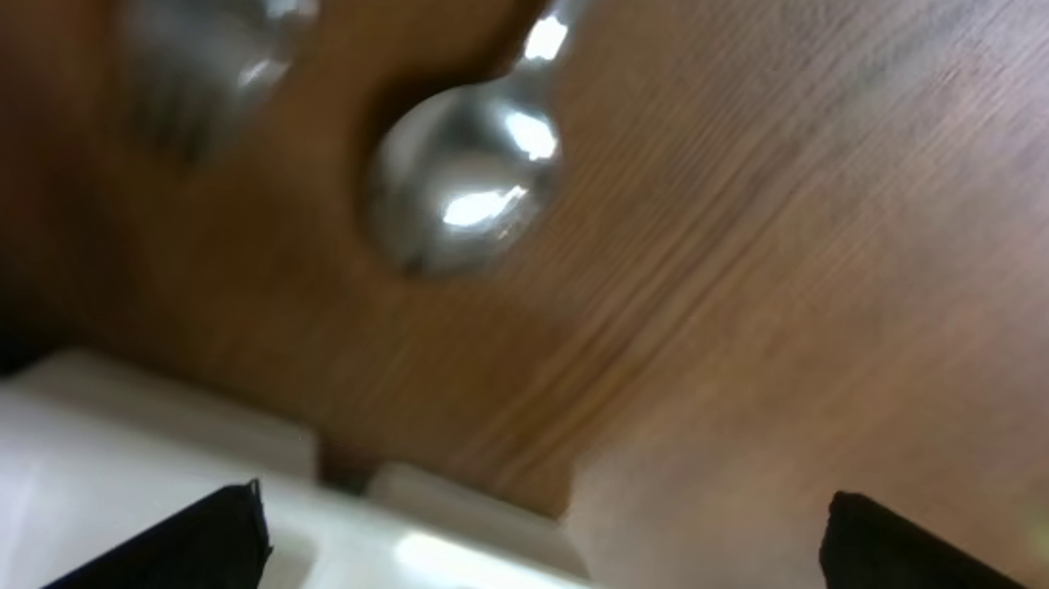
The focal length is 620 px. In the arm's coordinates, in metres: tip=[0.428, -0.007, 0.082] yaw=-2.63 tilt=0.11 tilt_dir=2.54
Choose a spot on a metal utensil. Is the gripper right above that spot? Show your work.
Metal utensil: at (223, 4)
Going straight down, the gripper lands at: (525, 263)
Gap right in the image ≈ -0.062 m
Gap up in the image ≈ 0.065 m
Image right, in the arm's axes = (cos(yaw), sin(yaw)) = (cos(-2.63), sin(-2.63)) = (-0.872, -0.490)
Image up, in the arm's axes = (-sin(yaw), cos(yaw)) = (0.490, -0.872)
Move = gap right × image right + gap up × image up = -0.062 × (-0.872, -0.490) + 0.065 × (0.490, -0.872) = (0.086, -0.026) m
Target = tip + move = (0.428, -0.007) + (0.086, -0.026) = (0.514, -0.033) m
Distance to move = √(0.086² + (-0.026)²) = 0.090 m
Lined up (within 0.02 m)? 0.090 ≥ 0.02, so no
